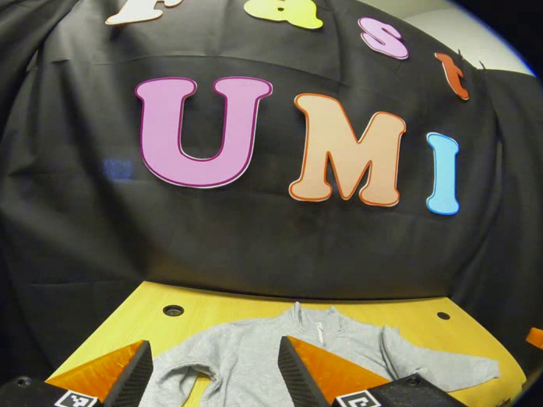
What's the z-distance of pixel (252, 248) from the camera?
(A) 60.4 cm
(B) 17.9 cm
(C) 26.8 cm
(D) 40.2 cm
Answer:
(A) 60.4 cm
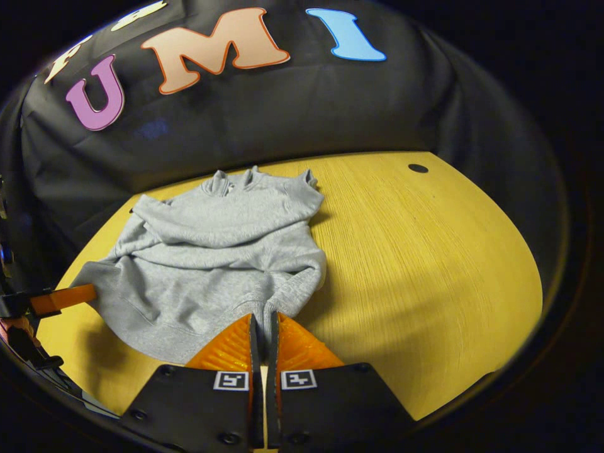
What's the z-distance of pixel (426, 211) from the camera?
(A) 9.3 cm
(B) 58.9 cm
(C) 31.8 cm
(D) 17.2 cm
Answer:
(C) 31.8 cm
